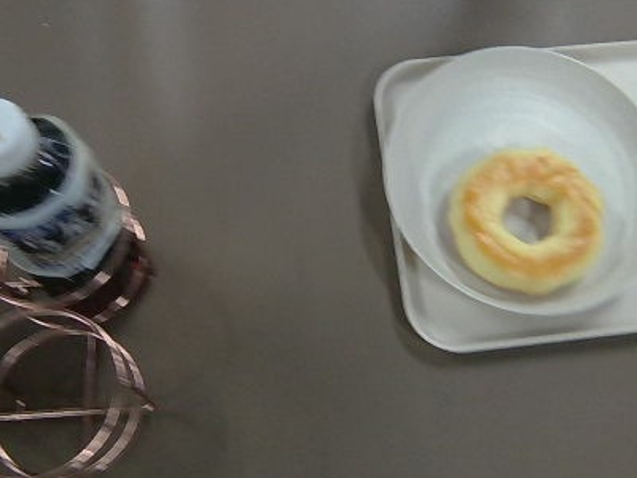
1. Work out how far the spot at (601, 88) is from the camera's viewpoint.
57.7 centimeters.
2. Camera-to-spot at (440, 289) range?
53.4 centimeters.
3. What is the distance between the camera and the spot at (40, 37)?
58.0 centimeters.
4. Next: depth of the spot at (486, 24) minus depth of the spot at (430, 314).
8.9 centimeters.
5. what depth is the spot at (268, 344) at
51.6 centimeters.
